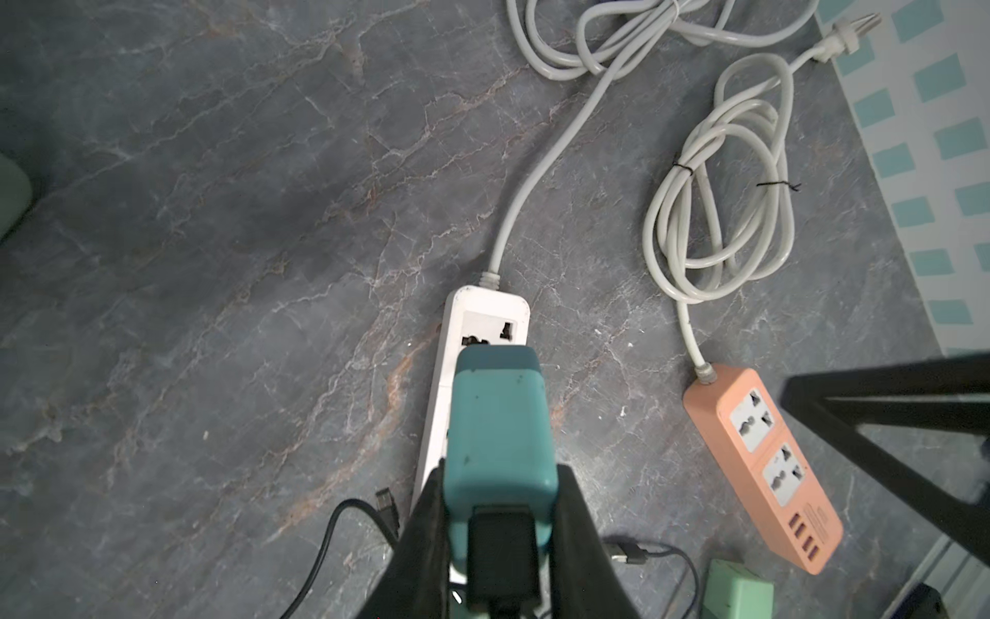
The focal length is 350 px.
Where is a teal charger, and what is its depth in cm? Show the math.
Pixel: (500, 467)
Opposite edges: (445, 461), (553, 447)
Apparent span = sqrt((553 - 445)^2 + (461 - 447)^2) = 109 px
Physical span: about 2.5 cm
Distance = focal length * physical span / apparent span = 350 * 2.5 / 109 = 8.0 cm
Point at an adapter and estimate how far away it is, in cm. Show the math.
Pixel: (730, 407)
Opposite edges: (715, 381), (823, 563)
Apparent span = sqrt((823 - 715)^2 + (563 - 381)^2) = 212 px
Physical span: about 16.0 cm
Distance = focal length * physical span / apparent span = 350 * 16.0 / 212 = 26.4 cm
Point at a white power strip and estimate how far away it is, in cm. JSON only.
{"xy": [486, 316], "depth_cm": 20.5}
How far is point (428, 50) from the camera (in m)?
0.237
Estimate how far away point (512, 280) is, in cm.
24.3
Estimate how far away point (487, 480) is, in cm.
7.3
